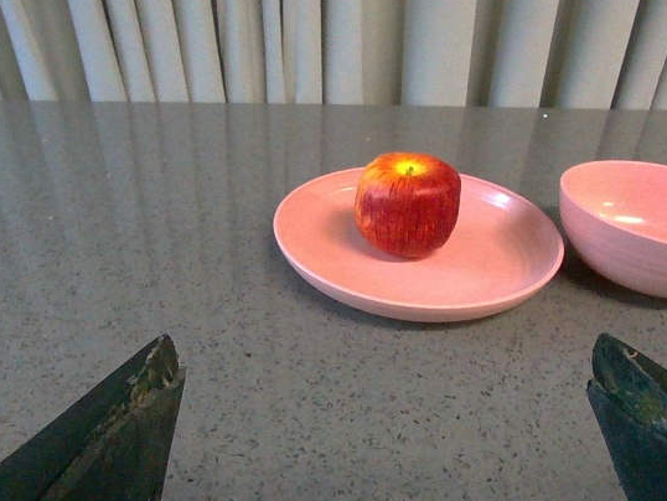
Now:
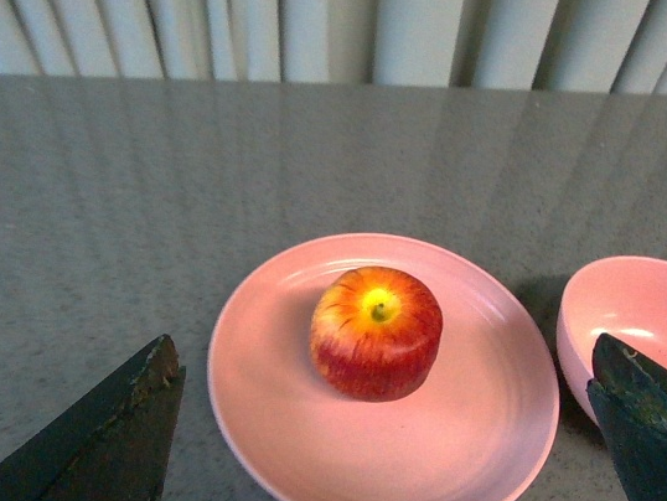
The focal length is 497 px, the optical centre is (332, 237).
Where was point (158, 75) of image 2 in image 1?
[221, 99]
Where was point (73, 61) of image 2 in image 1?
[154, 88]
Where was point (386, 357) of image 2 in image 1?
[416, 192]
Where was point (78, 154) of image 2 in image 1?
[159, 141]
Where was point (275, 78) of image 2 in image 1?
[318, 102]
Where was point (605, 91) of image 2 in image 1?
[607, 108]
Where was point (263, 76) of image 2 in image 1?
[308, 100]
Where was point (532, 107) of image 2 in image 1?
[541, 118]
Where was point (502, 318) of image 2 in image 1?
[515, 213]
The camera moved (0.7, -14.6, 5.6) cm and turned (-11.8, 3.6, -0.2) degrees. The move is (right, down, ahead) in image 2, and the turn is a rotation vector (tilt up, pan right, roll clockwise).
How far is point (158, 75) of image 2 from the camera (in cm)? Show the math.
Same point in image 1: (221, 99)
Lens distortion: small
With the camera's turn undone = (221, 99) rotated by (11.8, -3.6, 0.2) degrees = (177, -24)
Parallax in y = -24 − 75 = -99 px
Pixels from centre = -24 − 237 = -261 px
Depth = (focal length × move down − pixels from centre × move ahead) / parallax = (497 × (-14.6) − (-261) × 5.6) / (-99) = (-7256.2 − (-1461.6)) / (-99) = -5794.6 / (-99) = 58.5 cm
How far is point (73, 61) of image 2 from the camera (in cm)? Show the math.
Same point in image 1: (154, 88)
Lens distortion: small
With the camera's turn undone = (154, 88) rotated by (11.8, -3.6, 0.2) degrees = (100, -39)
Parallax in y = -39 − 61 = -100 px
Pixels from centre = -39 − 237 = -276 px
Depth = (focal length × move down − pixels from centre × move ahead) / parallax = (497 × (-14.6) − (-276) × 5.6) / (-100) = (-7256.2 − (-1545.6)) / (-100) = -5710.6 / (-100) = 57.1 cm
